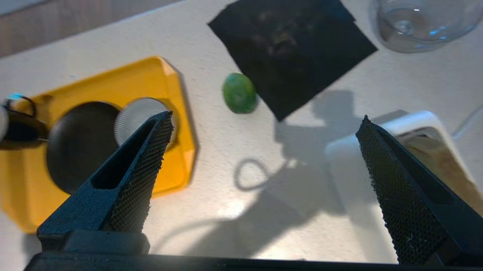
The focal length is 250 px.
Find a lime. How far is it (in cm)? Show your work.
Location: (239, 93)
Edges: (231, 73), (247, 113)
Size in pixels = sqrt((247 - 231)^2 + (113 - 73)^2) = 43 px
Physical size: about 7.9 cm
Depth = focal length * physical size / size in pixels = 250 * 7.9 / 43 = 45.9 cm
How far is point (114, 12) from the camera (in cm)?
153.6
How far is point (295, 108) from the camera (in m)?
0.483
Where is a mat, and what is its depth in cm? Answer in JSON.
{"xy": [290, 45], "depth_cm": 48.8}
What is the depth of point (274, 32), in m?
0.493
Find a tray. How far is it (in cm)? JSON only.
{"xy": [22, 203], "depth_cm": 51.4}
